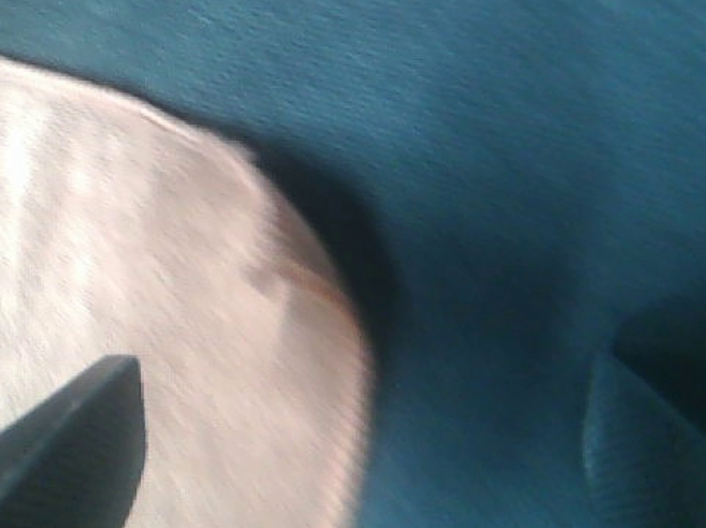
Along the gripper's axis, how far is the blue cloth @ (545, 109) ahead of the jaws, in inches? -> About 0.6 in.
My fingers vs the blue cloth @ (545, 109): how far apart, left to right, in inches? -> That's 1.2 in to the right.
